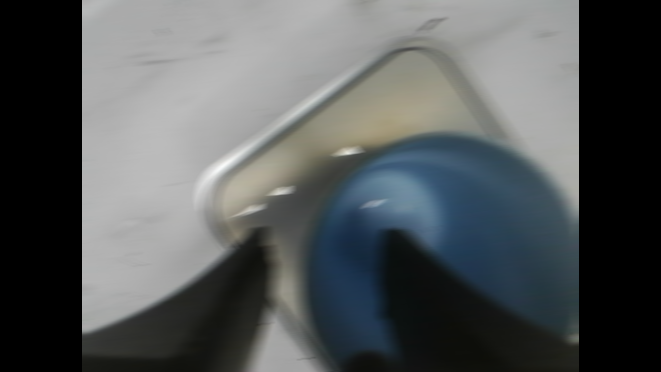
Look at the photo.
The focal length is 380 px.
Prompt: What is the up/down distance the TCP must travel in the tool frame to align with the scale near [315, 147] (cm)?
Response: 2.1 centimetres up

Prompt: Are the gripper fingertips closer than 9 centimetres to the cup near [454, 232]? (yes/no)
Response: Yes

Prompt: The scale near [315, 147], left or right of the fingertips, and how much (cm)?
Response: 0.6 centimetres left

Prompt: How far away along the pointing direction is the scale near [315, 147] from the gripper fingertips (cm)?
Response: 6.6 centimetres

